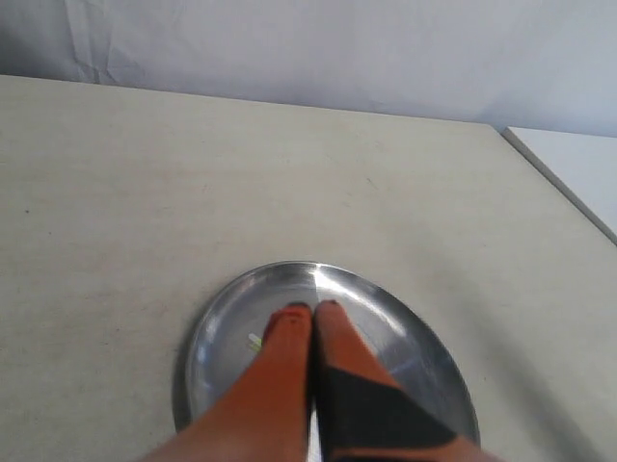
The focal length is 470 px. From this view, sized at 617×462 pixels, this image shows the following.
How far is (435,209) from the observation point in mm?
724

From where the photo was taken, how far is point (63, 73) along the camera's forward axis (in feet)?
2.088

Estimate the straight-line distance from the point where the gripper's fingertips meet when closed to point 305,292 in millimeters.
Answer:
371

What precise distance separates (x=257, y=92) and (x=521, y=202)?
50.3 centimetres

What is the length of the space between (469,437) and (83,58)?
63.0 centimetres

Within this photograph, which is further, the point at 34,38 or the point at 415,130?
the point at 415,130

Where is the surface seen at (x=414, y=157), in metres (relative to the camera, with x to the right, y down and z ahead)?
(0.188, -0.091, 0.831)

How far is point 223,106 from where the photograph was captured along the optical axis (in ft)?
2.331

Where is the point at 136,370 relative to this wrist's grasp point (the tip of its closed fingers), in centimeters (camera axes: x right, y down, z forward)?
(-13.3, 9.2, 25.0)

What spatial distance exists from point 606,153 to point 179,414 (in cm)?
123.9

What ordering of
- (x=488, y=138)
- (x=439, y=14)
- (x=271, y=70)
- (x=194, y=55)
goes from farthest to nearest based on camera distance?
(x=488, y=138)
(x=439, y=14)
(x=271, y=70)
(x=194, y=55)

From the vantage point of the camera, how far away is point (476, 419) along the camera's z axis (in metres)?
0.435

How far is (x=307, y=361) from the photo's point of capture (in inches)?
3.55

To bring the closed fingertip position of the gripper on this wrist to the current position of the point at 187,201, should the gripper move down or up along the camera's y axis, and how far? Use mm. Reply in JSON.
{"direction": "up", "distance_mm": 41}

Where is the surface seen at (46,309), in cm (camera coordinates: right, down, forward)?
(-20.5, 7.9, 37.8)

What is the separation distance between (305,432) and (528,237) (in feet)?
2.567

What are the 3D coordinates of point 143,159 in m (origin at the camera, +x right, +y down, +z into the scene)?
(-0.189, -0.058, 0.551)

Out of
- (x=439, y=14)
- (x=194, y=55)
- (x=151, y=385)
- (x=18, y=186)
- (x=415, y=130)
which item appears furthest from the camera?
(x=415, y=130)

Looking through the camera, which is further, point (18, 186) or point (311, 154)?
point (311, 154)

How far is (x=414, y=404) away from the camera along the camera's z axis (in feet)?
0.243

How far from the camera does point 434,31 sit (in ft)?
2.794

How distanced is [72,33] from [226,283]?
393 mm

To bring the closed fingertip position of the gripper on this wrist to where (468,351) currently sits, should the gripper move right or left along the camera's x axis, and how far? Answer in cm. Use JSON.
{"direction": "right", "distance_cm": 17.4}

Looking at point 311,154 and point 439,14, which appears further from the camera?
point 439,14

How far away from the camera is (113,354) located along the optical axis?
0.371 metres

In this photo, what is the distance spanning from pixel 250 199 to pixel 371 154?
0.928 ft

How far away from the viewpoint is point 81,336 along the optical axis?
37.2 cm
